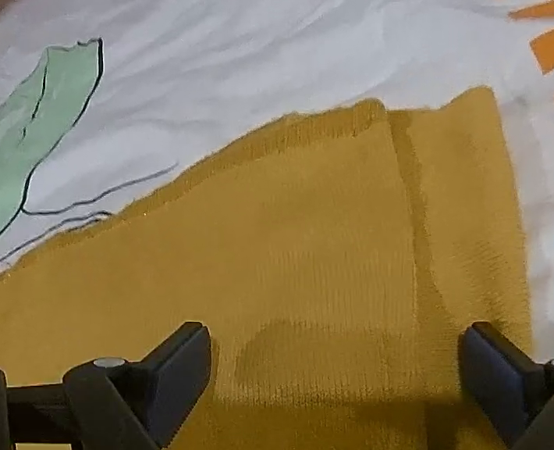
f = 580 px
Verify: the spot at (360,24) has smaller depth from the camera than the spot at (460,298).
No

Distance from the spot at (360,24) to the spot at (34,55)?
419 mm

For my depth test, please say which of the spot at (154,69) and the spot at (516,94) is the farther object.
The spot at (154,69)

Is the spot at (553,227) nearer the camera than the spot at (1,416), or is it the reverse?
The spot at (1,416)

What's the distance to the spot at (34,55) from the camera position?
553 mm

